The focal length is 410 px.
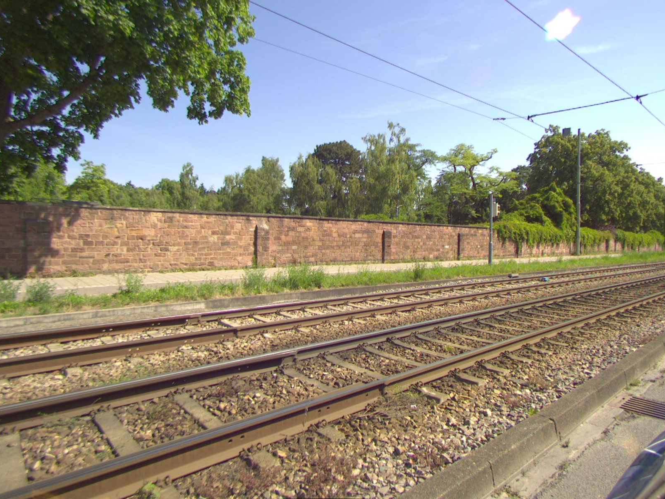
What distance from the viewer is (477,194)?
50.3 m

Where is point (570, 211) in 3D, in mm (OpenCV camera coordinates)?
(21678, -3298, 37988)

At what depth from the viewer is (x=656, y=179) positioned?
7644 cm

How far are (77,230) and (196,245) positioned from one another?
3665 mm

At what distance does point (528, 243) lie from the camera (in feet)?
103

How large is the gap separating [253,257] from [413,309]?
829 cm

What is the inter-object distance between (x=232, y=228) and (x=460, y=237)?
15.1m

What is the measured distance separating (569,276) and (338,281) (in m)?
12.2

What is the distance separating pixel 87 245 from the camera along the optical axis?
1215cm

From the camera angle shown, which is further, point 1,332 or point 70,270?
point 70,270

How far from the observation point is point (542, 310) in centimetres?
936

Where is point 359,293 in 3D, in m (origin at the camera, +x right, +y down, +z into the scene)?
(0.66, 1.05, 10.19)

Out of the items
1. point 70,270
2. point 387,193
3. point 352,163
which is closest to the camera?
point 70,270

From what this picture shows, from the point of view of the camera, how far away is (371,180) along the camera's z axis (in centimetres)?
5189

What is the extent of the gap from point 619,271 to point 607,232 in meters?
29.6

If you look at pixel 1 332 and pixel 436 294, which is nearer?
pixel 1 332

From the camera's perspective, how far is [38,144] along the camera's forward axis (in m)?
15.9

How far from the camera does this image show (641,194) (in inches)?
2356

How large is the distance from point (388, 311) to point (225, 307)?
3.43 metres

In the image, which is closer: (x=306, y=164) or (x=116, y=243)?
(x=116, y=243)

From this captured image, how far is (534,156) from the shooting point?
203 ft

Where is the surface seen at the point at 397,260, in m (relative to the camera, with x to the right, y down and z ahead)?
(3.33, 0.57, 21.44)

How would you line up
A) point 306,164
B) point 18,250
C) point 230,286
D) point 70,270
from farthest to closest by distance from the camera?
point 306,164 > point 70,270 > point 18,250 > point 230,286
